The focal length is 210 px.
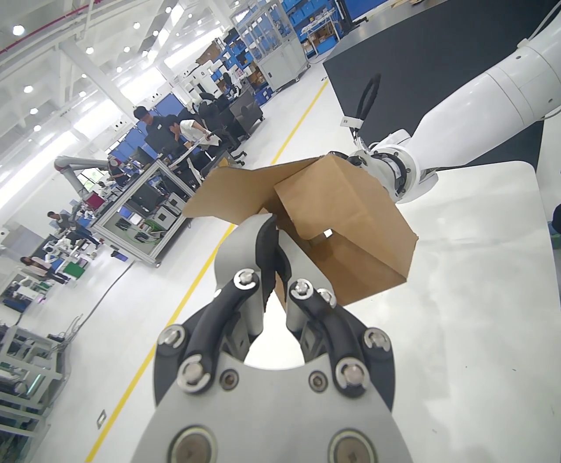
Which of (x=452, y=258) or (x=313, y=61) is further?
(x=313, y=61)

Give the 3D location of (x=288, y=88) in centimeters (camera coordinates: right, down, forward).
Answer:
(37.4, -360.9, 508.8)

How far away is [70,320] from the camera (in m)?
3.705

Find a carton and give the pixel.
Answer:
[346,218]

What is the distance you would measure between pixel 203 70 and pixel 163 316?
439.8 centimetres

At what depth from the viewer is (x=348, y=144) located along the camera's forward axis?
6.705 feet

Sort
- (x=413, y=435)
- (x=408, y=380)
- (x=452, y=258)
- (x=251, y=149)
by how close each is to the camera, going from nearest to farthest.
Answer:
(x=413, y=435) < (x=408, y=380) < (x=452, y=258) < (x=251, y=149)

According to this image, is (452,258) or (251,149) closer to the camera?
(452,258)

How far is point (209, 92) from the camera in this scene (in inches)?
157.93

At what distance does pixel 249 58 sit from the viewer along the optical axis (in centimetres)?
639.5

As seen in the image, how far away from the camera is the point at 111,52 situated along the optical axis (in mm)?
5493

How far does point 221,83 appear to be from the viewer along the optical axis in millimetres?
4396

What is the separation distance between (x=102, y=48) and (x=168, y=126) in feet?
18.403

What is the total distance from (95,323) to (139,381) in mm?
1925

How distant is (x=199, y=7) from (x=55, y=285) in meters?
10.968

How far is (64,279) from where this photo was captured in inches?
229.29

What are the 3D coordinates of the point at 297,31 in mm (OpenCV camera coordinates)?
(642, -5461, 5356)

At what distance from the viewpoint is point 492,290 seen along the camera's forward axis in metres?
0.295
